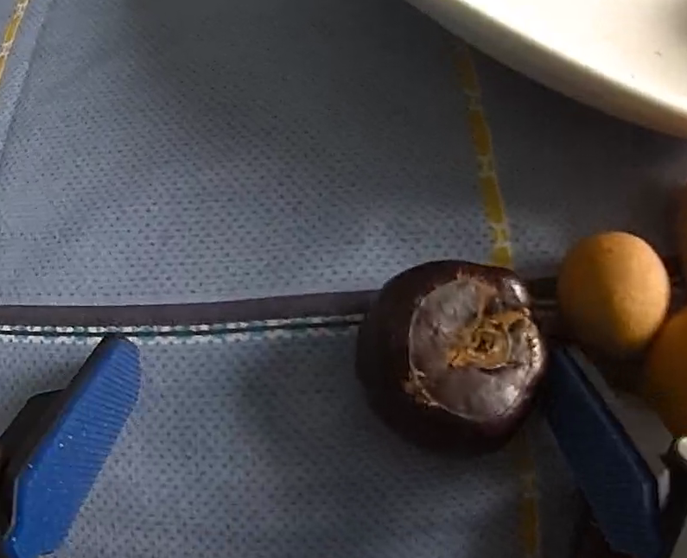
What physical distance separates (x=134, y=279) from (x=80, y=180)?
35 millimetres

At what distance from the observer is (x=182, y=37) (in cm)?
14.7

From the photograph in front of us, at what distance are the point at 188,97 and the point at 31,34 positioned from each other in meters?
0.07

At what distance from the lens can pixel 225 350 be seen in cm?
12.1

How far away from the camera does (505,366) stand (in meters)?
0.10

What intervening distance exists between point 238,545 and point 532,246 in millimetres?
100

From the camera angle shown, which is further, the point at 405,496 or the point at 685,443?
the point at 405,496

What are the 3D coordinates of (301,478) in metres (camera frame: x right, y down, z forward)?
(-0.009, 0.045, 0.113)

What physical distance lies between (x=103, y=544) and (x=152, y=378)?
0.146 ft

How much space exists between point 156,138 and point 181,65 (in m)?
0.03

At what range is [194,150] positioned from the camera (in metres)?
0.14

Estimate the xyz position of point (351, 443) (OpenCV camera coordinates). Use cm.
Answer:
(0.2, 3.7, 11.5)

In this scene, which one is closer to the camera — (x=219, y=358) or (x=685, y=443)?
(x=685, y=443)

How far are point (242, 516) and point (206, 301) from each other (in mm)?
51

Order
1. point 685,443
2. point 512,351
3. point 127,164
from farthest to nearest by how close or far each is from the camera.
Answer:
1. point 127,164
2. point 512,351
3. point 685,443

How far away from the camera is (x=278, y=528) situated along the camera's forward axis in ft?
0.36

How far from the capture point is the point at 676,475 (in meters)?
0.07

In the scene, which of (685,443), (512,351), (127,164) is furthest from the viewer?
(127,164)

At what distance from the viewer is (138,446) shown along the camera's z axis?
0.11 metres

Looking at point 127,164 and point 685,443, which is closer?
point 685,443

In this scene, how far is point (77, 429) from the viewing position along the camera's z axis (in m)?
0.09

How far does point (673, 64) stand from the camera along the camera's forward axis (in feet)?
0.44

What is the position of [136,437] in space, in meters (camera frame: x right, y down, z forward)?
(-0.048, 0.039, 0.115)
